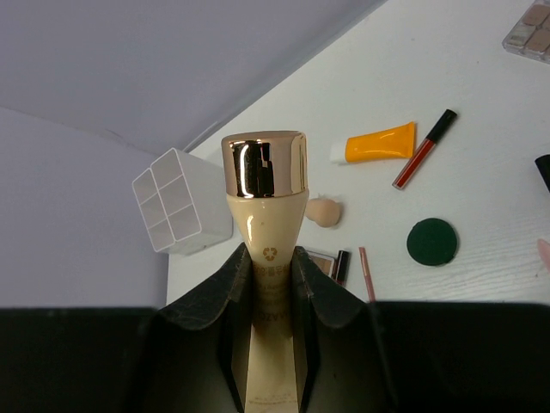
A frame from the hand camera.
Prompt: Estimate the distance from the camera to pixel (178, 118). [mm] Roughly is fine.
Response: 786

Prompt: How much is the distance from pixel (131, 27) to pixel (198, 263)? [mm] Roughly is fine.
Response: 451

Prompt: I want to know how far pixel (107, 22) is from the camera. [mm] Roughly is fine.
Response: 529

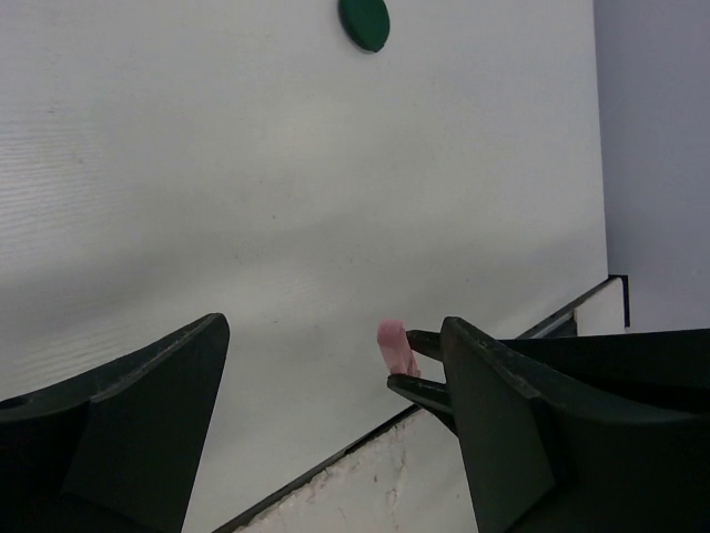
Prompt: Estimate the distance from the camera to pixel (245, 267). [mm] Roughly is fine.
Response: 289

Prompt: How much is the distance from pixel (505, 274) to pixel (254, 500)? [mm] Roughly is fine.
Response: 349

Prompt: I want to know how far pixel (622, 139) is from the camera. [mm] Roughly is fine.
Response: 682

